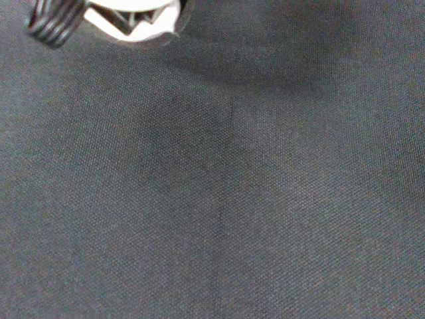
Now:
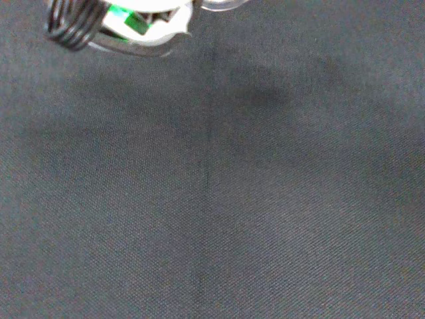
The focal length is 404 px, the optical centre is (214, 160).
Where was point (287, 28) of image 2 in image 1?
out of view
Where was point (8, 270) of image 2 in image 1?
[16, 194]
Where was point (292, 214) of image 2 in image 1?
[325, 151]
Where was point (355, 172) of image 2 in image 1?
[399, 109]
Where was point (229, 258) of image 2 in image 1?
[253, 194]
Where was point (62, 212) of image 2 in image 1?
[74, 138]
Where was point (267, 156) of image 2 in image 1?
[299, 89]
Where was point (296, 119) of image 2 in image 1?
[333, 51]
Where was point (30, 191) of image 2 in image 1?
[42, 116]
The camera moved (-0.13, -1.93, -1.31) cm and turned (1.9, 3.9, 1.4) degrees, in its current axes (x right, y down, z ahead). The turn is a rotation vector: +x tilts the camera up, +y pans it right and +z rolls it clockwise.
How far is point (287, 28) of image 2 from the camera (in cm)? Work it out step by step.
Match in image 1: out of view, so can't triangulate
Depth by eye ~ 18.9 cm
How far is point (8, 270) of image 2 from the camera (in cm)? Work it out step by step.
Match in image 1: (16, 194)
Lens distortion: small
Without the rotation = (16, 194) rotated by (-1.9, -3.9, -1.4) degrees = (-19, 214)
Disparity in y = 214 - 270 = -56 px
Pixels from centre = 214 - 160 = 54 px
Depth = (focal length * move down - pixels from centre * move ahead) / disparity = (404 * (-1.93) - 54 * (-1.31)) / (-56) = (-779.72 - (-70.74)) / (-56) = -708.98 / (-56) = 12.7 cm
